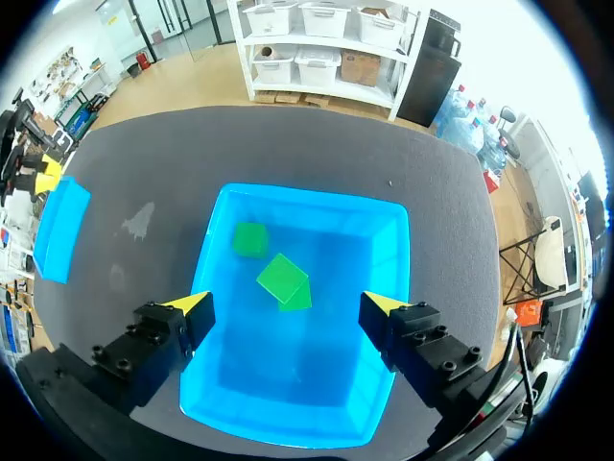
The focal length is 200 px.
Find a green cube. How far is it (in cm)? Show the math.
Position in the image: (250, 242)
Opposite edges: (249, 256), (251, 222)
Apparent span = √((251 − 249)² + (256 − 222)²) = 34 px
Actual span ≈ 3.5 cm
Distance from the camera = focal length × actual span / apparent span = 200 × 3.5 / 34 = 20.6 cm
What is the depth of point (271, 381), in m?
0.168
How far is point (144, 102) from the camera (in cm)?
165.6
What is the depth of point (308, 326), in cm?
18.9
